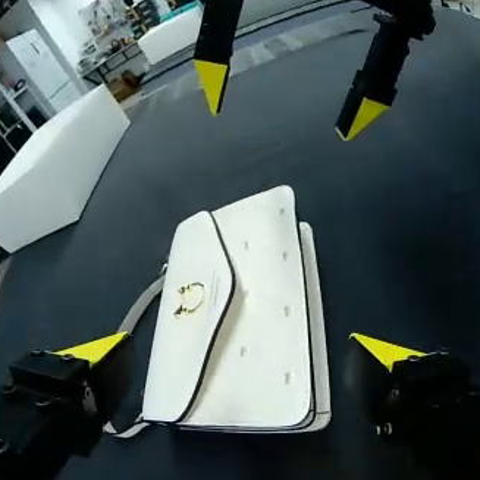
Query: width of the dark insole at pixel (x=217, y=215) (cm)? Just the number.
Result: can't see any dark insole
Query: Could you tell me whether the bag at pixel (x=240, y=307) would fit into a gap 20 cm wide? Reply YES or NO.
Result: YES
